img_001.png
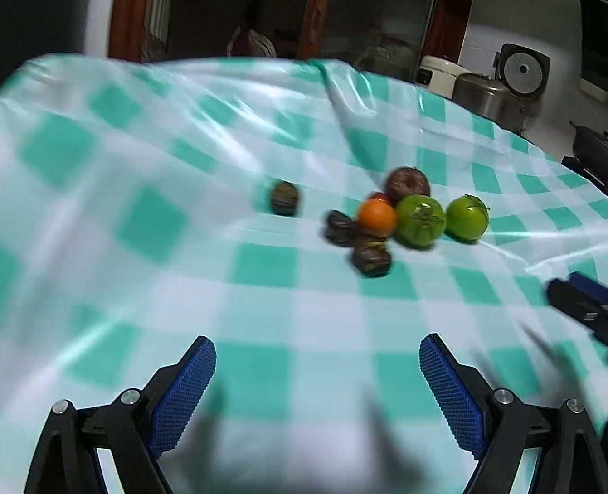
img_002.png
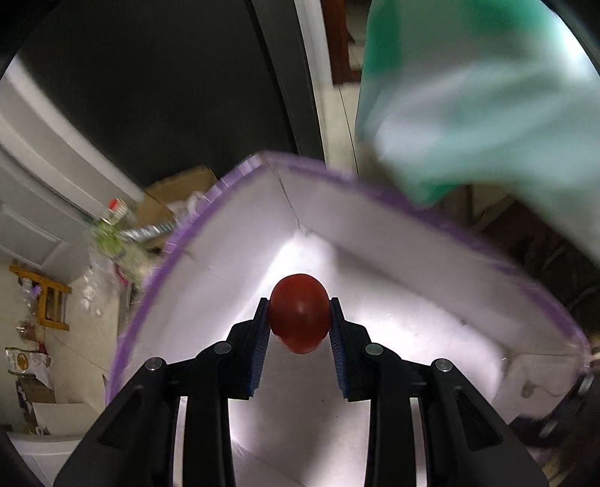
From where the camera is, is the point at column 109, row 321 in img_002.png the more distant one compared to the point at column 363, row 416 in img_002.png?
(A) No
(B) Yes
(B) Yes
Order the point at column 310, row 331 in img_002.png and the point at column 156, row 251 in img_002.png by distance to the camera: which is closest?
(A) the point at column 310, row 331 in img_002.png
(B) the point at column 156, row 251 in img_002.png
(A) the point at column 310, row 331 in img_002.png
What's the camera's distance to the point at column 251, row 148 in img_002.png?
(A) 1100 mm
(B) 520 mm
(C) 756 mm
(B) 520 mm
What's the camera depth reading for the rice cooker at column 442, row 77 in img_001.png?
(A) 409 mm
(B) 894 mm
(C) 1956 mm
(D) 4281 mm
(B) 894 mm
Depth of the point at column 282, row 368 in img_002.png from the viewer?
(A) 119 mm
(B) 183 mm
(B) 183 mm
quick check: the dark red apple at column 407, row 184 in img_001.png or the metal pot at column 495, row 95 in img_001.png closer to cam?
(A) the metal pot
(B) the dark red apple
(B) the dark red apple
